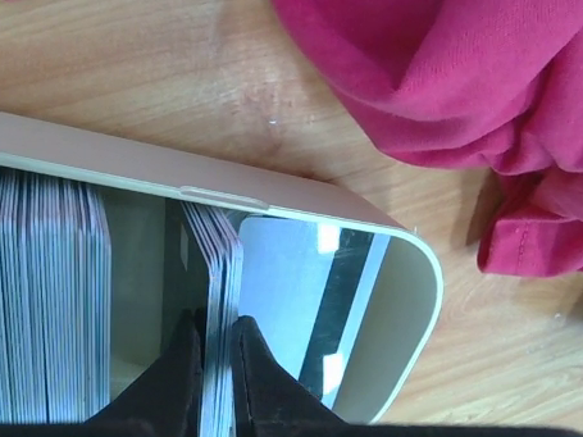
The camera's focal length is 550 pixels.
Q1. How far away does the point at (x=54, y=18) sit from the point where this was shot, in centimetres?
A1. 14.4 cm

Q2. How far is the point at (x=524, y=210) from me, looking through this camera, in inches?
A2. 8.9 in

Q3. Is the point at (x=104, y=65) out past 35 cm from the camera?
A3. No

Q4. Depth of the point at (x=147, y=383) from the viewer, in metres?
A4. 0.088 m

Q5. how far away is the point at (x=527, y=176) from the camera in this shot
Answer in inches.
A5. 9.2 in

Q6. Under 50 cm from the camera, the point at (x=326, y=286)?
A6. Yes

